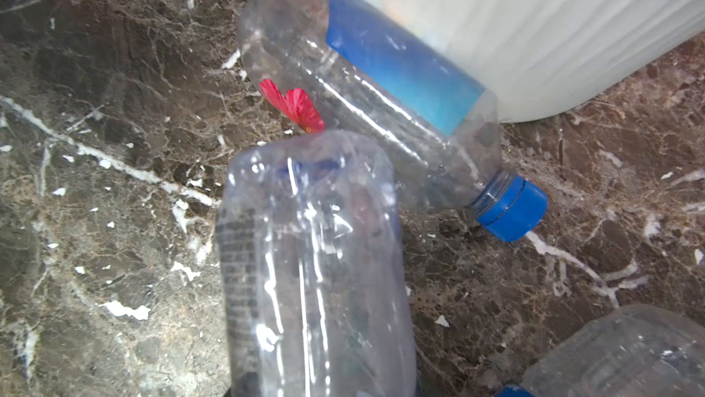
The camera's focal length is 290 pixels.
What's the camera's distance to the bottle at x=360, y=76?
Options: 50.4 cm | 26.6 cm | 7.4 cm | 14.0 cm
14.0 cm
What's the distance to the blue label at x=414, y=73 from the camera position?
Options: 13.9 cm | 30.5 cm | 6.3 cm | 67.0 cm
13.9 cm
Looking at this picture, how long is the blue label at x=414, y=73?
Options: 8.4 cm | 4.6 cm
8.4 cm
